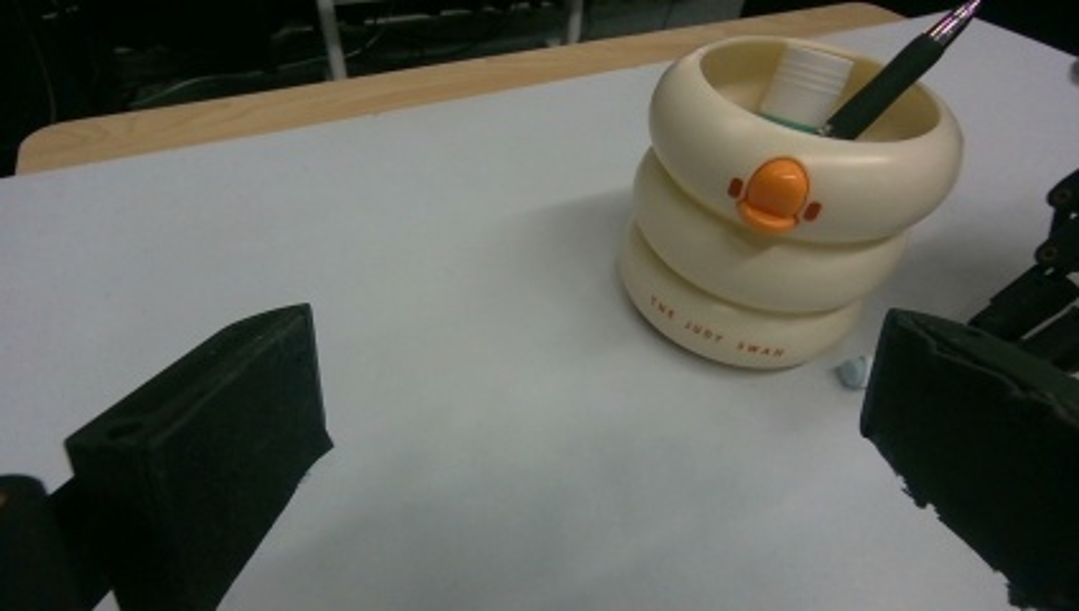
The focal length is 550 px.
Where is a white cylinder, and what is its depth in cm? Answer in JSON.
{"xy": [802, 80], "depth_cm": 20.6}
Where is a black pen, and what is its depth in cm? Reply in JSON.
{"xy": [891, 82], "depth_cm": 18.5}
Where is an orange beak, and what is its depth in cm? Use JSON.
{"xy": [774, 194], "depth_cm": 15.8}
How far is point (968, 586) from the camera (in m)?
0.171
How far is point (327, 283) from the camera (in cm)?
24.3
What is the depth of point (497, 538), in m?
0.173
